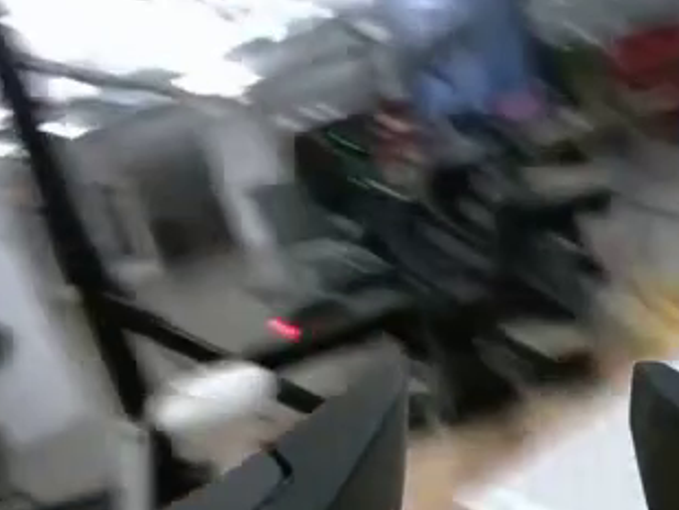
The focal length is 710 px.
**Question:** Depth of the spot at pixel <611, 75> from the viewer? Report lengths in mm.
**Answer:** around 5442 mm

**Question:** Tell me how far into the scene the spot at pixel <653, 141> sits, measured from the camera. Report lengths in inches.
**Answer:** around 215.4 in

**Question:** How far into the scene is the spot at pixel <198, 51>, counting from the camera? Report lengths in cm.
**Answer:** around 490.2 cm

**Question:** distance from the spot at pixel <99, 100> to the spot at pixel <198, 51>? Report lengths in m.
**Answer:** around 0.708 m

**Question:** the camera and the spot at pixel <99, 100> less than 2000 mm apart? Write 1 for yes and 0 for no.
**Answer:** 0

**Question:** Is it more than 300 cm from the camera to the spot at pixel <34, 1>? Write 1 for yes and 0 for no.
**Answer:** 1

